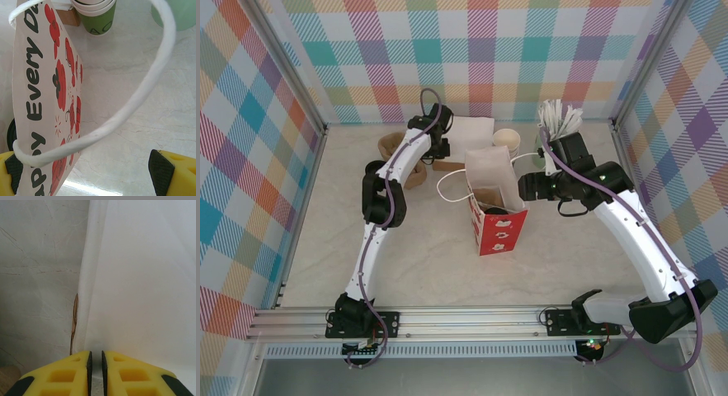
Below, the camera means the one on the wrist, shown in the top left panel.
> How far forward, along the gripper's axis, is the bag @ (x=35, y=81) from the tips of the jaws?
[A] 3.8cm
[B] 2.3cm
A
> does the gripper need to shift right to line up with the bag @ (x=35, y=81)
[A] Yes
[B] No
B
